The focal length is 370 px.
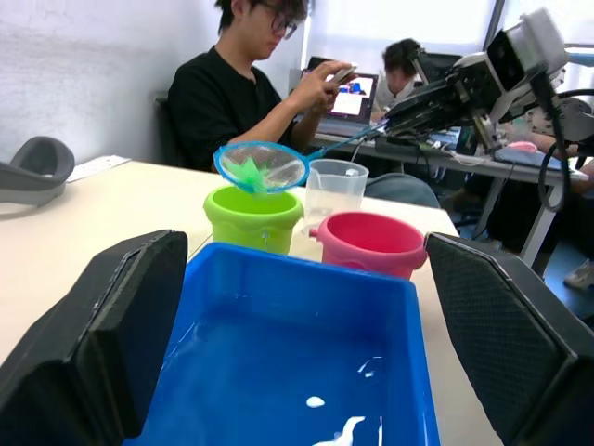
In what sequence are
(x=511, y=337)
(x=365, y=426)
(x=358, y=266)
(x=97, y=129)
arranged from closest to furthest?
1. (x=511, y=337)
2. (x=365, y=426)
3. (x=358, y=266)
4. (x=97, y=129)

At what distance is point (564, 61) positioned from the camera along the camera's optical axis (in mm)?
256

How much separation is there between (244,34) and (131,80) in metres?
0.296

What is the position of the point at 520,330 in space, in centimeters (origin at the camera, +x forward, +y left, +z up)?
(6.2, -3.9, -1.8)

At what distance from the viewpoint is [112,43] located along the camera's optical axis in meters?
0.789

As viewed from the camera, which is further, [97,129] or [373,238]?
[97,129]

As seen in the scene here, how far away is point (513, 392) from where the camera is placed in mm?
62

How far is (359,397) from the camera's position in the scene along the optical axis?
0.270m

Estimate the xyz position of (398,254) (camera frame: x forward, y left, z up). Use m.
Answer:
(0.337, -0.096, -0.028)

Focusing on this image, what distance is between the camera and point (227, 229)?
384 millimetres

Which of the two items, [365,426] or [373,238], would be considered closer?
[365,426]

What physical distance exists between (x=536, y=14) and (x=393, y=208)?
1.476ft

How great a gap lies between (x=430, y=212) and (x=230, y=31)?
2.153 ft

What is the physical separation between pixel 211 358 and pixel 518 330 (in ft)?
0.869

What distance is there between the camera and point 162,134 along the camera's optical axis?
97.4 cm

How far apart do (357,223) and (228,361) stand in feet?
0.701

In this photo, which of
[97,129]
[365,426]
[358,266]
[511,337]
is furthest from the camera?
[97,129]

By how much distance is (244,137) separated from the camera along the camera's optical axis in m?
0.858

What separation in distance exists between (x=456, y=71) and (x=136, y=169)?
0.665 meters

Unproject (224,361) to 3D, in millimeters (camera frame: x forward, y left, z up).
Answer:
(287, 56, -109)

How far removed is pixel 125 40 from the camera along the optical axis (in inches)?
32.40

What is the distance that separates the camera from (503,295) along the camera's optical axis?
66 millimetres

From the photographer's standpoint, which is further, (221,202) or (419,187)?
(419,187)
